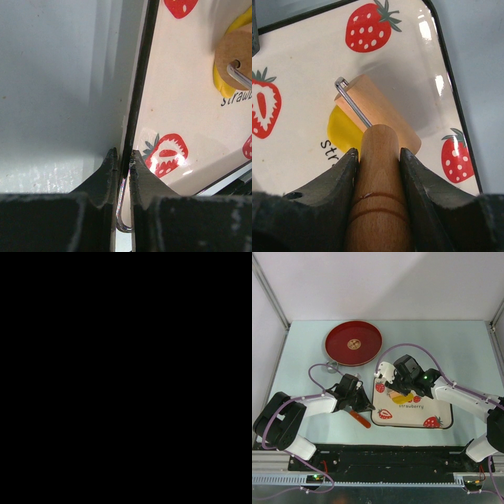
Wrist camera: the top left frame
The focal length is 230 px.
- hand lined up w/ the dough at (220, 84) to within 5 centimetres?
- no
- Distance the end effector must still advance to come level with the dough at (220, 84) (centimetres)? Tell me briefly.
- 5.7 centimetres from the fingertips.
